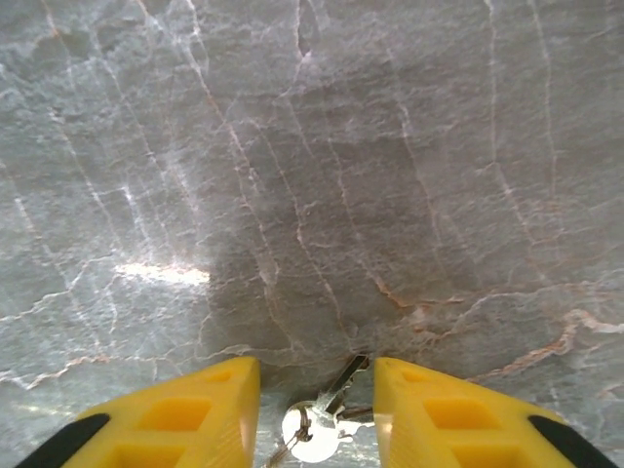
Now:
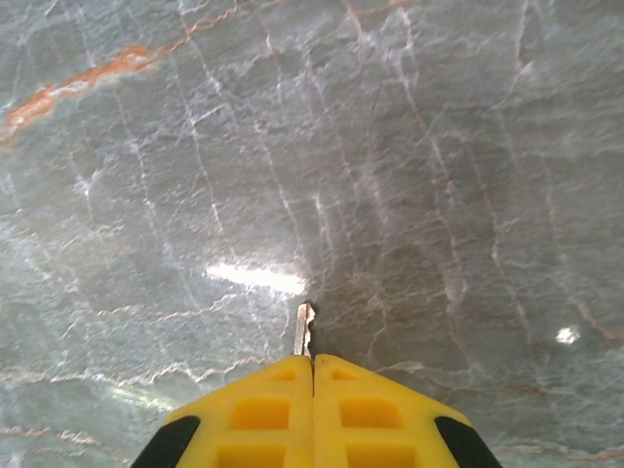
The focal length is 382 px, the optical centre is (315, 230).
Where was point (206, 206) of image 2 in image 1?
[9, 201]
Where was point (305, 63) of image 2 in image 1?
[94, 46]
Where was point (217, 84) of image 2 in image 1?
[1, 66]
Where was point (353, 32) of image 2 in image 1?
[139, 15]
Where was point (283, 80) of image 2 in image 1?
[73, 64]
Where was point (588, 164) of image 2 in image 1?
[369, 149]
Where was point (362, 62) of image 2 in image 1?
[152, 47]
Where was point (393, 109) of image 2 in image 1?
[189, 96]
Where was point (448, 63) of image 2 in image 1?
[236, 51]
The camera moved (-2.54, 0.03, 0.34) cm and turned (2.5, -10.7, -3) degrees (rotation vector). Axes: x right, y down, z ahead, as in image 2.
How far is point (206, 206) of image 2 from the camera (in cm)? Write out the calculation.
In image 1: (9, 201)
Lens distortion: small
Corrected for the turn = (9, 201) rotated by (-2.5, 10.7, 3) degrees = (114, 208)
Shift in x = 114 - 206 = -92 px
Pixels from centre = 114 - 315 = -201 px
Depth = (focal length * move right - pixels from centre * move ahead) / shift = (382 * (-2.54) - (-201) * 0.34) / (-92) = (-970.28 - (-68.34)) / (-92) = -901.94 / (-92) = 9.8 cm
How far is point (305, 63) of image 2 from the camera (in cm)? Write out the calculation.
In image 1: (94, 46)
Lens distortion: small
Corrected for the turn = (94, 46) rotated by (-2.5, 10.7, 3) degrees = (192, 71)
Shift in x = 192 - 305 = -113 px
Pixels from centre = 192 - 315 = -123 px
Depth = (focal length * move right - pixels from centre * move ahead) / shift = (382 * (-2.54) - (-123) * 0.34) / (-113) = (-970.28 - (-41.82)) / (-113) = -928.46 / (-113) = 8.2 cm
